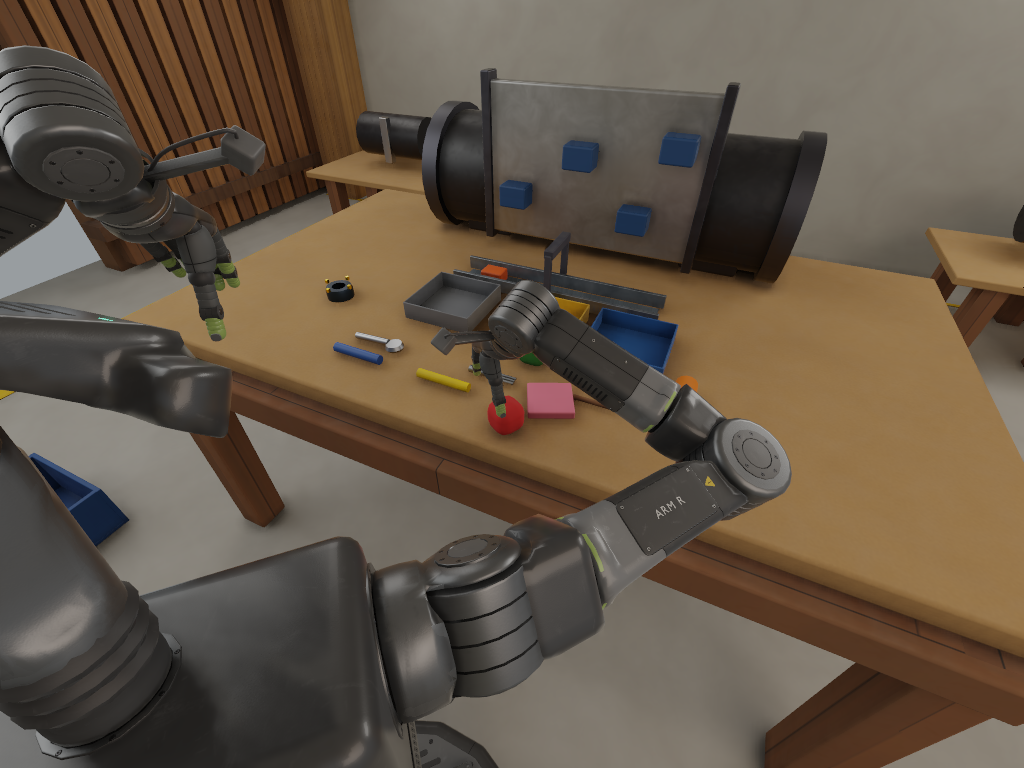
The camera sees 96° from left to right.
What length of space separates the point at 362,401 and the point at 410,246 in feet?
2.408

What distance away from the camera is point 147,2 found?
8.923 feet

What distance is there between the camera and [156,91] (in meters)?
2.879

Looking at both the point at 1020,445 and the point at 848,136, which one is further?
the point at 848,136

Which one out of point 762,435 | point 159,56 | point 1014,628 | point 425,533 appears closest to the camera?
point 762,435

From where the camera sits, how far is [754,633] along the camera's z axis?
1350mm

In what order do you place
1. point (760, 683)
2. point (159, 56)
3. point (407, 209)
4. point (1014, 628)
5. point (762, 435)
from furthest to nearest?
point (159, 56) > point (407, 209) > point (760, 683) > point (1014, 628) > point (762, 435)

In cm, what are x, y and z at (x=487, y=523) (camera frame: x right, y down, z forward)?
(-8.6, 48.9, 162.9)

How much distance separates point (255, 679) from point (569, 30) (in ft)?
12.222

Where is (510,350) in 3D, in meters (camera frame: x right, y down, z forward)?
(-0.002, -0.044, 0.610)

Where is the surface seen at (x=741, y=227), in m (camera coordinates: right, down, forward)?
(0.577, -0.394, 1.168)

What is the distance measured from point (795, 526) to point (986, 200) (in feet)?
10.681

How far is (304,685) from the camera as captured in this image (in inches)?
10.49

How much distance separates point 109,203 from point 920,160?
3.712m

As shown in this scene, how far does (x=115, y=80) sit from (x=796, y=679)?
4232 mm

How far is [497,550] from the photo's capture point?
37.2cm

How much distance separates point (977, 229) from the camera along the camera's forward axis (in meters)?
2.749

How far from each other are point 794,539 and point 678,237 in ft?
2.712

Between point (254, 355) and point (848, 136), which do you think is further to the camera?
point (848, 136)

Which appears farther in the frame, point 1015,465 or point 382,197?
point 382,197

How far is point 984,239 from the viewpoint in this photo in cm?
244.8

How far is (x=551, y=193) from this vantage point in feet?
4.305

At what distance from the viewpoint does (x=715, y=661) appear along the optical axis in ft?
4.244
